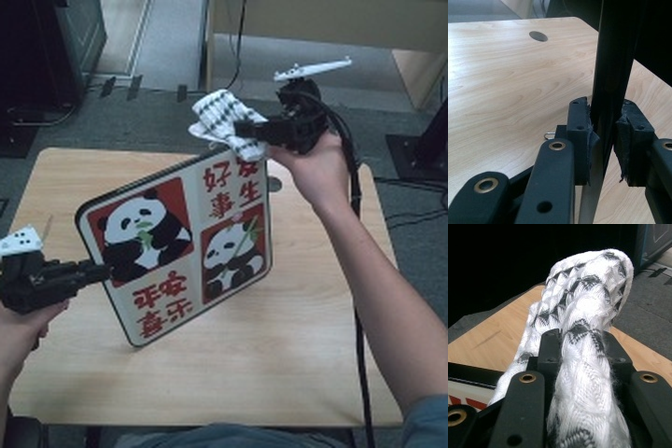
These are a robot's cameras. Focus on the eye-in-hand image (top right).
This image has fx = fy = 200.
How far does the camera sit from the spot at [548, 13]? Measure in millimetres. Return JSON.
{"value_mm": 1623}

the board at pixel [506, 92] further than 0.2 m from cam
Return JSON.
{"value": true}

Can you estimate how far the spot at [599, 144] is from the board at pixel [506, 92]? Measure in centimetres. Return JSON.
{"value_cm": 29.1}

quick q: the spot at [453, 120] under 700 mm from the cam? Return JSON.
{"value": true}

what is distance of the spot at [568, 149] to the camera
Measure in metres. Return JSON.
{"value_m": 0.072}

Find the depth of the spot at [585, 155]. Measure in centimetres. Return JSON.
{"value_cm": 7.8}

